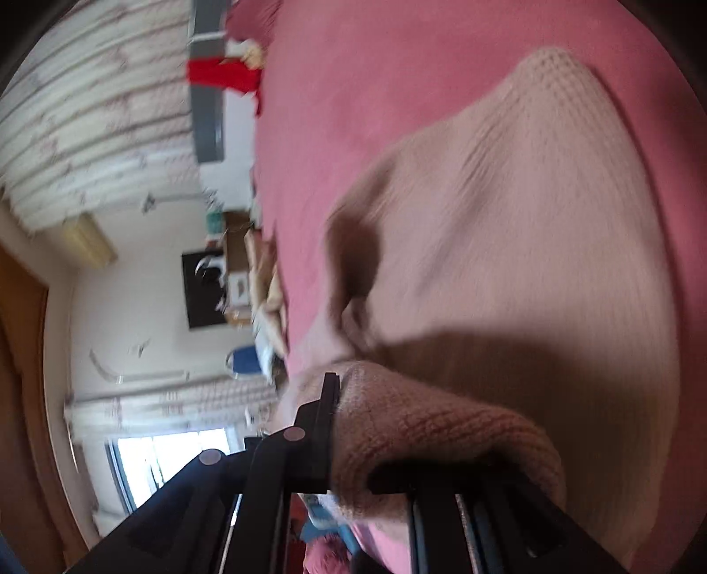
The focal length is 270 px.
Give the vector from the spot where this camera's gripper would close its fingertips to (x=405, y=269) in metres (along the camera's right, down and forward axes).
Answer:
(0.028, -0.056, 0.006)

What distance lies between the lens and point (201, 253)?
2.139m

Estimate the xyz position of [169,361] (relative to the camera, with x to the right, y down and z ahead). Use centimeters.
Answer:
(-161.2, 49.1, 203.4)

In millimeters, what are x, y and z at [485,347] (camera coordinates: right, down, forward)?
(52, 15, 94)

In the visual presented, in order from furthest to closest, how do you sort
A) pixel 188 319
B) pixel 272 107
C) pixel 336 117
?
pixel 188 319 > pixel 272 107 > pixel 336 117

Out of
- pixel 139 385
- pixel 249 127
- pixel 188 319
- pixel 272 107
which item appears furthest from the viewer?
pixel 188 319

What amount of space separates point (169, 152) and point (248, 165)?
59.4cm

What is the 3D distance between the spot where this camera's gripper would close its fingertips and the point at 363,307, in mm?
57

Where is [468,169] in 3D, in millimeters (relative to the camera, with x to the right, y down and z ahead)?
(47, -54, 89)

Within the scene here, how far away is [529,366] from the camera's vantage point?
0.250ft

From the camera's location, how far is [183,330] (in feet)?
6.993

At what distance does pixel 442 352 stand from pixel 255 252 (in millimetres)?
694

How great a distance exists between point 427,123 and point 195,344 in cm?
250.4

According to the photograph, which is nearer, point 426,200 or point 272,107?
point 426,200

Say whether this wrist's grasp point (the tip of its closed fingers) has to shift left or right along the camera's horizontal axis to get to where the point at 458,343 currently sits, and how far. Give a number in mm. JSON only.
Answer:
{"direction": "right", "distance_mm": 45}

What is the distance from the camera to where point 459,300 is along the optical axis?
0.106 metres

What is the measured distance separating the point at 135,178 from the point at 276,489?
2.247 meters

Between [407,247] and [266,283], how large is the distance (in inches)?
25.32

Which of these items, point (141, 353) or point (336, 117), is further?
point (141, 353)

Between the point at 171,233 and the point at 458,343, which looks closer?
the point at 458,343

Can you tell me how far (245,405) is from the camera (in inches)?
74.15

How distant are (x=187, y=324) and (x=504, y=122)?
101.51 inches

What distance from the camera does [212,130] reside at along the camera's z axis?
1264 mm

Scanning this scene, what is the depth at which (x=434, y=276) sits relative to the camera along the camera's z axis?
4.65 inches

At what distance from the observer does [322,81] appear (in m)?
0.268

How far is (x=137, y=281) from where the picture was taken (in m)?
2.008

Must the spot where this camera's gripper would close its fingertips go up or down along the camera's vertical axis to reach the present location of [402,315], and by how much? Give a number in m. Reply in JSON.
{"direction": "up", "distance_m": 0.032}
